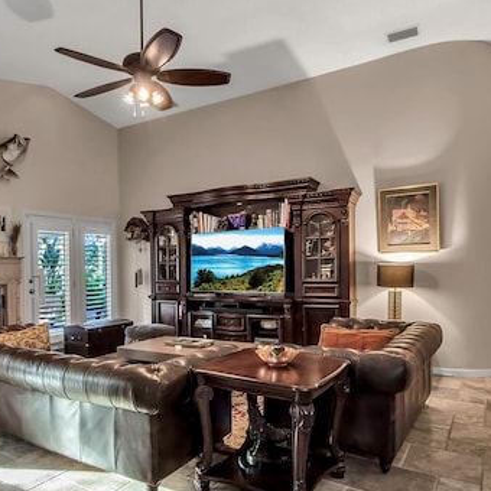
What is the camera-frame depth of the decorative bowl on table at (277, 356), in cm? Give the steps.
Edges: (255, 351), (300, 351)
True span parallel to the image plane ≈ 26.0 cm
Apparent span = 300 − 255 = 45 px
Focal length ≈ 450 px
Distance from the camera = focal length × true span ÷ apparent span = 450 × 26.0 ÷ 45 = 260.0 cm
